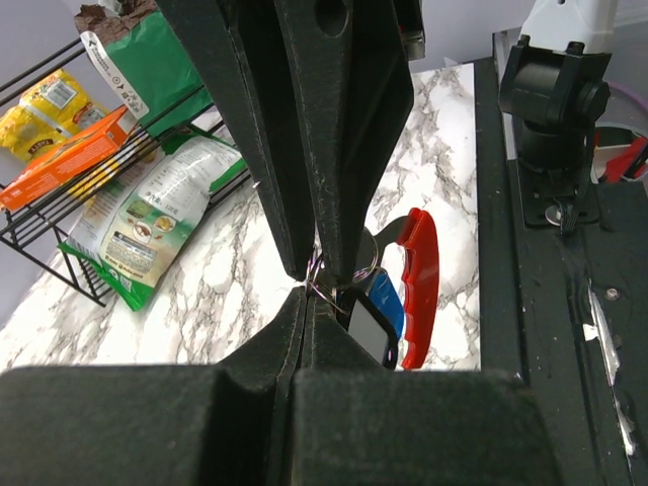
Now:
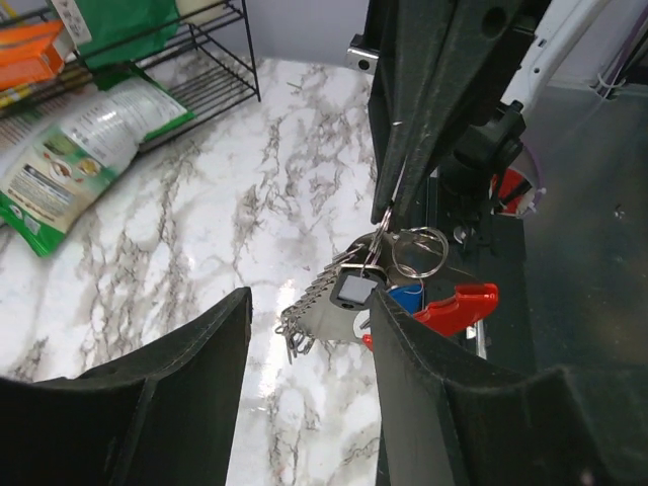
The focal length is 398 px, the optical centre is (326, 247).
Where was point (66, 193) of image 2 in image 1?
[149, 251]
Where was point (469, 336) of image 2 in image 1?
[589, 337]
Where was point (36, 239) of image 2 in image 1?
[131, 296]
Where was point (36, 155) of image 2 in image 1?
[122, 221]
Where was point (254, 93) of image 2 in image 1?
hidden
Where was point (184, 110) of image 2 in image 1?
[241, 155]
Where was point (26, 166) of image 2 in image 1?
[116, 233]
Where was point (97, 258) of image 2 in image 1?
[181, 306]
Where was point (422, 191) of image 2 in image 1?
[503, 177]
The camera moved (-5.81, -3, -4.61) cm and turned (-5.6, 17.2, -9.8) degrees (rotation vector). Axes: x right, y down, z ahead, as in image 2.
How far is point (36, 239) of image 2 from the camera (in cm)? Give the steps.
In image 1: (131, 296)
Lens distortion: small
With the camera's turn undone = (131, 296) rotated by (5.6, -17.2, 9.8) degrees = (-51, 210)
Parallax in x = -51 - 36 = -87 px
Pixels from centre = -51 - 326 = -377 px
Depth = (focal length × move right - pixels from centre × move ahead) / parallax = (398 × (-5.81) - (-377) × (-4.61)) / (-87) = (-2312.38 - 1737.97) / (-87) = -4050.35 / (-87) = 46.6 cm
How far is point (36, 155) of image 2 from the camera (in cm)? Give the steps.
In image 1: (122, 221)
Lens distortion: small
With the camera's turn undone = (122, 221) rotated by (5.6, -17.2, 9.8) degrees = (-54, 114)
Parallax in x = -54 - 36 = -90 px
Pixels from centre = -54 - 326 = -380 px
Depth = (focal length × move right - pixels from centre × move ahead) / parallax = (398 × (-5.81) - (-380) × (-4.61)) / (-90) = (-2312.38 - 1751.8) / (-90) = -4064.18 / (-90) = 45.2 cm
